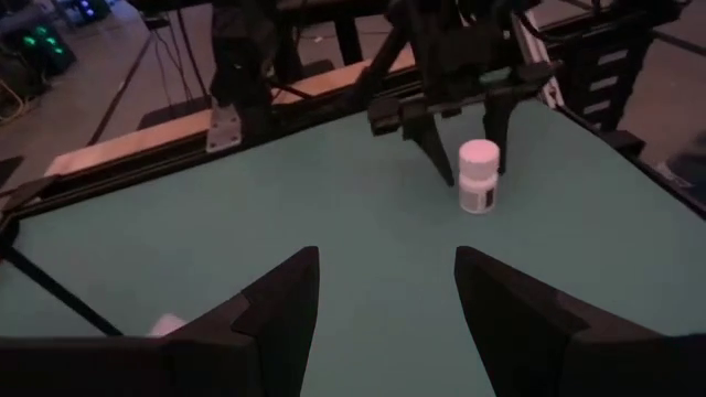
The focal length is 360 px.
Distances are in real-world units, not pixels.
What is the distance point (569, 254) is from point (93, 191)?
58.5cm

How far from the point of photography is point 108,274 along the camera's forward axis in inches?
15.43

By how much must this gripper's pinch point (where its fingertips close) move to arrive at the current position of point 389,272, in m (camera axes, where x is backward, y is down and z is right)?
(-0.213, 0.045, 0.020)

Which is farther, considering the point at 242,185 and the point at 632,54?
the point at 632,54

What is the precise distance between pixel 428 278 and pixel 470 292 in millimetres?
224

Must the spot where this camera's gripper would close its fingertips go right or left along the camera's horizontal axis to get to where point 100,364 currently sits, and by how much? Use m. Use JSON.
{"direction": "left", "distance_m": 0.036}

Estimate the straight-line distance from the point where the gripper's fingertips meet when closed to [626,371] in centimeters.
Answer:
6.8

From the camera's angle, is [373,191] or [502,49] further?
[502,49]

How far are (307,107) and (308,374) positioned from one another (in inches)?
14.63

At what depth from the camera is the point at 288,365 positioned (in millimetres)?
75

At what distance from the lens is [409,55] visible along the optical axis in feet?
1.902

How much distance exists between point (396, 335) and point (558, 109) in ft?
1.172

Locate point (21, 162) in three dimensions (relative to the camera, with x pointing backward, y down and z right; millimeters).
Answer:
(-2494, -277, -2361)

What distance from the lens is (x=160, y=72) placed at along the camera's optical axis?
321.1cm

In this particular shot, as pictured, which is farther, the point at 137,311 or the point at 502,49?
the point at 502,49

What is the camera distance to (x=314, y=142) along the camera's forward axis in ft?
1.591

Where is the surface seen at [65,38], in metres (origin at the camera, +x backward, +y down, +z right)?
(-4.517, -2.095, -3.712)

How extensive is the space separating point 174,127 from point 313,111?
256mm

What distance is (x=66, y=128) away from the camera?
2753 mm

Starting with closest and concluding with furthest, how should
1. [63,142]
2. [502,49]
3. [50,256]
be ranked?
1. [50,256]
2. [502,49]
3. [63,142]

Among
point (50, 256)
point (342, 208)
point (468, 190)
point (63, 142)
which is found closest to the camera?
point (468, 190)

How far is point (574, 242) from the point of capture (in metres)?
0.306

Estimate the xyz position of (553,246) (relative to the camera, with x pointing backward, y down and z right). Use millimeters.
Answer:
(-308, 39, 171)

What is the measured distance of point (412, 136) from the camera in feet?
1.161

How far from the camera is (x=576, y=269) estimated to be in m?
0.289

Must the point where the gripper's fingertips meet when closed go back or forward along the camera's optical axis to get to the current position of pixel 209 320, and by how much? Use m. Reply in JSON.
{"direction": "back", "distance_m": 0.046}

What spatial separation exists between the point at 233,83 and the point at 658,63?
7.375 feet
